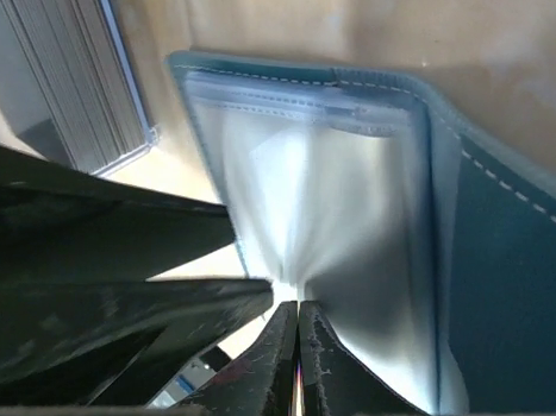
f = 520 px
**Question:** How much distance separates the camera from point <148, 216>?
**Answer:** approximately 0.135m

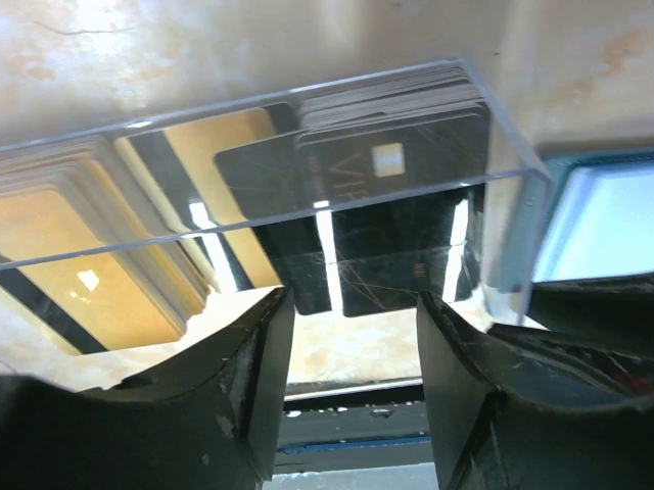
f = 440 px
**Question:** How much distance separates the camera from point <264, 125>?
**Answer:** approximately 0.147m

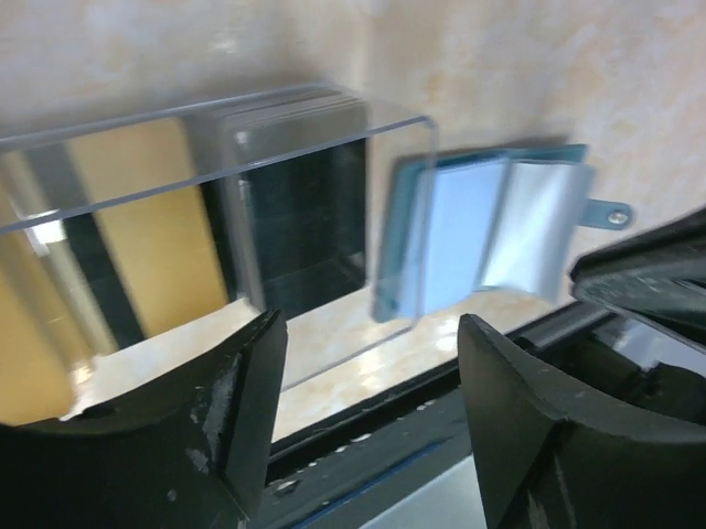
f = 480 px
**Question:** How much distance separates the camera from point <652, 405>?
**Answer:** approximately 0.417m

